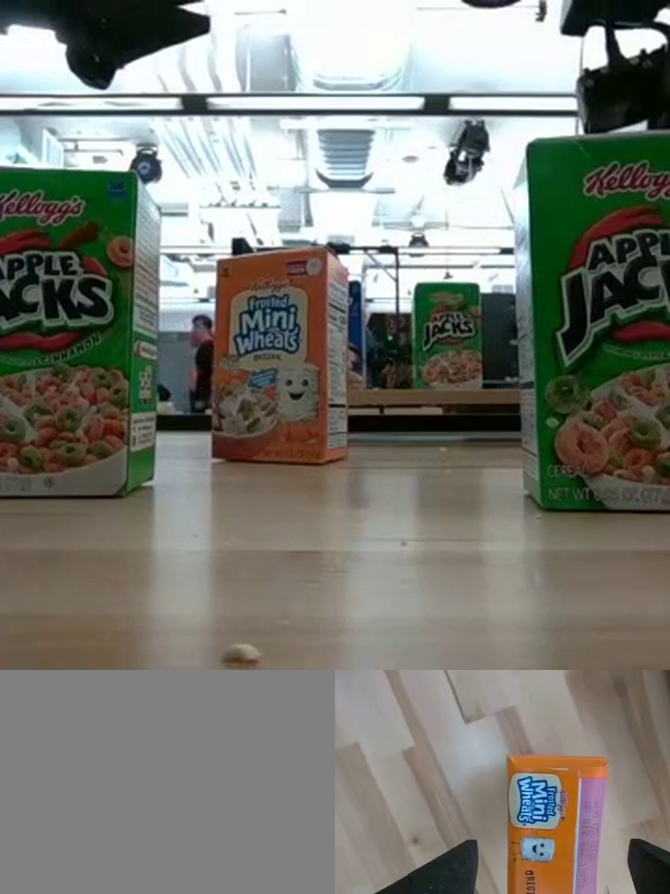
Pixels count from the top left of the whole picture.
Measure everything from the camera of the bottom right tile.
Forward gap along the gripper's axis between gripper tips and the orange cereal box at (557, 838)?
0.8 cm.
